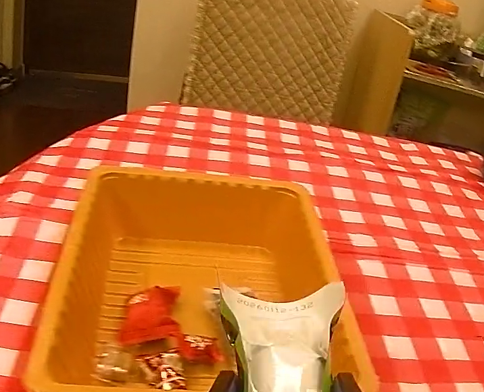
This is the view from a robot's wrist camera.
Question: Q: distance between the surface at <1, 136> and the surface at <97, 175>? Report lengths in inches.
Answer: approximately 86.8 in

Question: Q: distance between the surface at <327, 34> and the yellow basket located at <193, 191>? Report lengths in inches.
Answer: approximately 39.5 in

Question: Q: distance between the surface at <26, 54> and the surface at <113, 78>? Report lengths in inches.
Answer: approximately 26.3 in

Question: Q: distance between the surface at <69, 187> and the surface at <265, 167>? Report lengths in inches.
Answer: approximately 10.3 in

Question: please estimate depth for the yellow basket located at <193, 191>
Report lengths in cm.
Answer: approximately 49.0 cm

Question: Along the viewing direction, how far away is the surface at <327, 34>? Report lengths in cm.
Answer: approximately 134.2 cm

